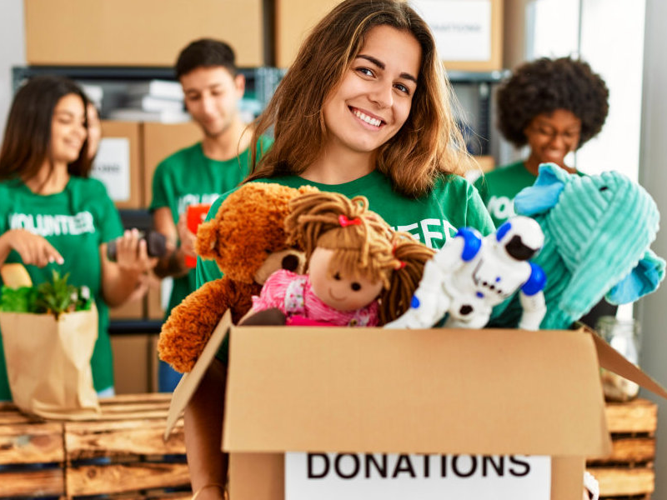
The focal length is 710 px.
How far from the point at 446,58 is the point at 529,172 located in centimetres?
108

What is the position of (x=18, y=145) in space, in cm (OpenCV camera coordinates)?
(-91, -30, 205)

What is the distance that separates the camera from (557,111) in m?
2.05

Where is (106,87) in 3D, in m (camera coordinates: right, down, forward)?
(-1.06, -0.76, 3.29)

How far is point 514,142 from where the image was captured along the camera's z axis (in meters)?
2.34

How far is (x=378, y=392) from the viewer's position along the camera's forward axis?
66cm

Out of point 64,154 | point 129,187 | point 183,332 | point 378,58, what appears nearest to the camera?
point 183,332

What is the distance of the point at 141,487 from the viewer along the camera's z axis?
171cm

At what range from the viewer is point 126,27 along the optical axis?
2880 millimetres

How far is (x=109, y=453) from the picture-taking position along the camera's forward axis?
168 centimetres

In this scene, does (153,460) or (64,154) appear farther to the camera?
(64,154)

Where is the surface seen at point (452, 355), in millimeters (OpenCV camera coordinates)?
(112, 99, 667)

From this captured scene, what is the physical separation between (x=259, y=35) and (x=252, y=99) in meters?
0.27

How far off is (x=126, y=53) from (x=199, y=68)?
86 centimetres

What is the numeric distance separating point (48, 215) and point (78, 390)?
0.61 meters

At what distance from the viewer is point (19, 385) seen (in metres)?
1.72

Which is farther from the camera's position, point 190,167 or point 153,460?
point 190,167

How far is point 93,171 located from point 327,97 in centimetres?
199

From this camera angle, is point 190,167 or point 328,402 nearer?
point 328,402

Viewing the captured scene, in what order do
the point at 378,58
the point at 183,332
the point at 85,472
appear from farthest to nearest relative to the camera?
the point at 85,472 → the point at 378,58 → the point at 183,332

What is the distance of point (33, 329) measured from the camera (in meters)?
1.66

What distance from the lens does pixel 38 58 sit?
2.84 m

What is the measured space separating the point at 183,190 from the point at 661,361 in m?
1.53
